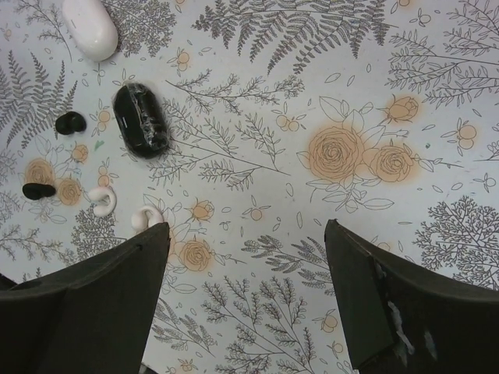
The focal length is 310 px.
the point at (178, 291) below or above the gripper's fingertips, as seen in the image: below
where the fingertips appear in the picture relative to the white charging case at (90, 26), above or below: below
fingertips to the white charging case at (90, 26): 9.5 in
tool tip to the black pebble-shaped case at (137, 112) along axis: 5.0 in
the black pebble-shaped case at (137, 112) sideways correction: left: 3.6 in
